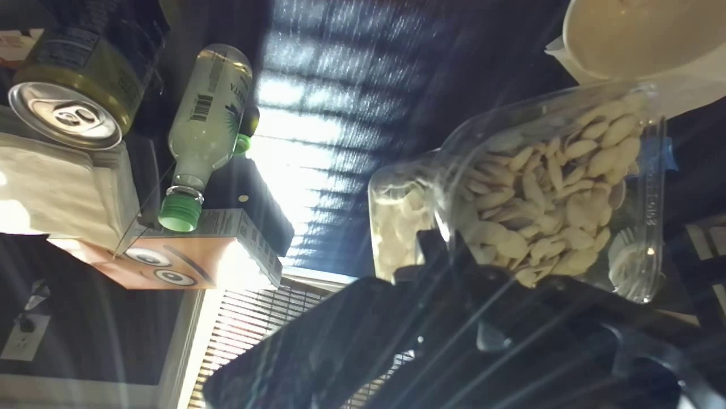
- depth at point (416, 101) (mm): 416
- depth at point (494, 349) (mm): 95
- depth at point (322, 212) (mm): 618
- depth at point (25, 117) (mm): 242
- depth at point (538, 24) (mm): 335
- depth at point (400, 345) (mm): 125
